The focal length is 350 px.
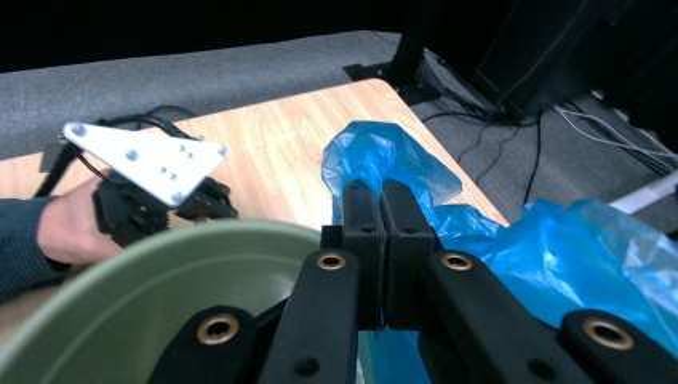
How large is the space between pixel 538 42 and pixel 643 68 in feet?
2.64

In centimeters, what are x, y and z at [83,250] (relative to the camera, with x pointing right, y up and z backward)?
(-19.7, -4.6, -26.7)

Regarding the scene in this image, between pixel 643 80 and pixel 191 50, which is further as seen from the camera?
pixel 643 80

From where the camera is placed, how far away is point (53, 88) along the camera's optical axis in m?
1.29

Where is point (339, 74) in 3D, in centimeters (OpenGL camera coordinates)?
(0.6, 54.8, -162.7)

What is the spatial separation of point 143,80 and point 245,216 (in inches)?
49.95

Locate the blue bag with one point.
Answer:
[562,258]

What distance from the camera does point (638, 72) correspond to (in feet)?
5.39

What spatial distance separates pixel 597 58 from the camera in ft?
4.85

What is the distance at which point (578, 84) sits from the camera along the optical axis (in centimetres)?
160.7

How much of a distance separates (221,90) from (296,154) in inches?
42.92

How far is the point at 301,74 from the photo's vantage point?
1.58 meters

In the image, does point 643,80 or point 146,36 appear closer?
point 146,36

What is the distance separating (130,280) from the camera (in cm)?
19.0

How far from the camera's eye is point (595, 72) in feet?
5.33

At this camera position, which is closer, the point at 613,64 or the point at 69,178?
the point at 69,178

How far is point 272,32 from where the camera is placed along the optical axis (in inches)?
52.75

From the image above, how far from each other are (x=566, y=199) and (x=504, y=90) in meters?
0.51
